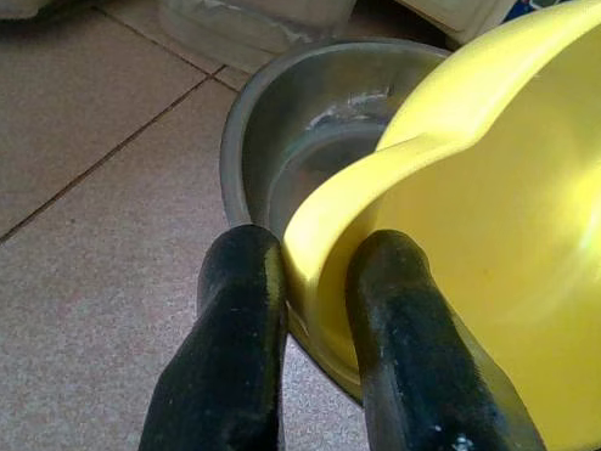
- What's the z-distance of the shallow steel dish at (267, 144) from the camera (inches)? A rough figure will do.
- Roughly 7 inches.
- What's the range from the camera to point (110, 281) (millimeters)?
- Approximately 140 millimeters.
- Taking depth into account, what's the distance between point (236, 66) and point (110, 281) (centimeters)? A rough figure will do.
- Looks like 11 centimeters.
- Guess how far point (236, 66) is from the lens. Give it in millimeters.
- 209 millimeters or so.
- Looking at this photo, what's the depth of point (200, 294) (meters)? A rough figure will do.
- Looks like 0.09 meters.
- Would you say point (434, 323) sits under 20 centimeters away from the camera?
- Yes
